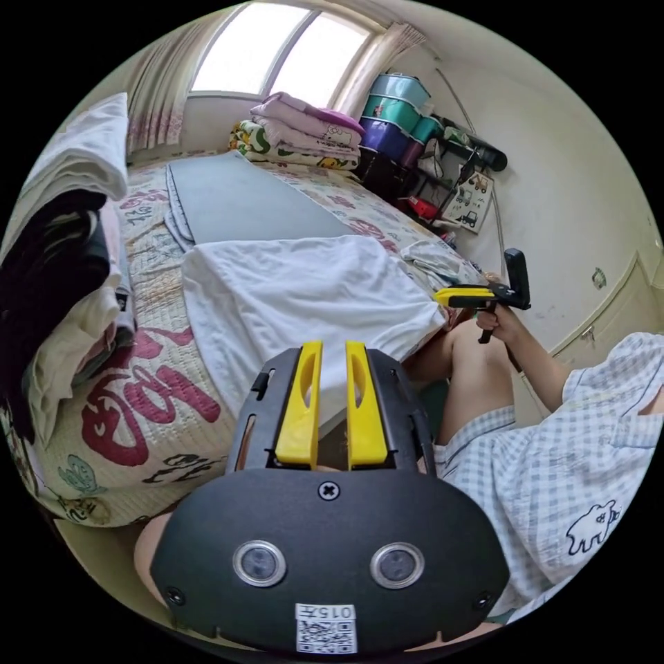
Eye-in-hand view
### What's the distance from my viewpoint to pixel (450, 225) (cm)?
about 178 cm

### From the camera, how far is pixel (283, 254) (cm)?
about 40 cm

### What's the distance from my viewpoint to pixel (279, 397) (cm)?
about 8 cm

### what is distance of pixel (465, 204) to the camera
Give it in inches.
about 63 in

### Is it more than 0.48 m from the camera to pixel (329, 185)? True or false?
true

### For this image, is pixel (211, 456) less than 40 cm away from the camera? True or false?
true

